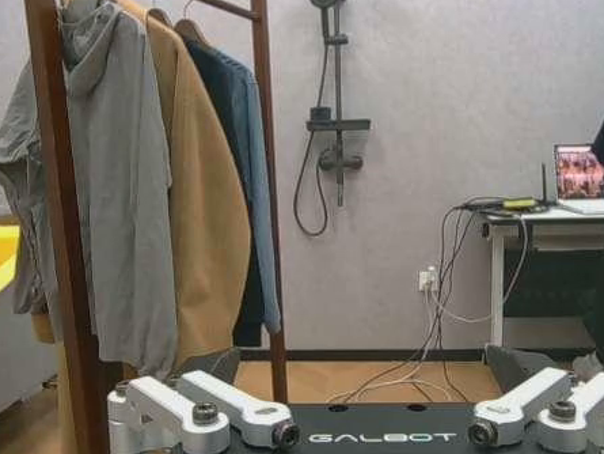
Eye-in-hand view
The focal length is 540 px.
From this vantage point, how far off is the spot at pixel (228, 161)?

1.04 metres.

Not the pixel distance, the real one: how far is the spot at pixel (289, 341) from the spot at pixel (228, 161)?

1.65 metres.

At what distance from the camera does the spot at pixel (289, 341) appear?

2.54 metres.

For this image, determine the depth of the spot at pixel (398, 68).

2.32 metres.

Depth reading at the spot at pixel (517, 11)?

2.22 metres.

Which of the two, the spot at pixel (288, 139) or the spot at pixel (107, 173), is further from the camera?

The spot at pixel (288, 139).

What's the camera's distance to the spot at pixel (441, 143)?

2.33 metres.

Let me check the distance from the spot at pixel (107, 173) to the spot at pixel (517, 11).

1.95 metres.

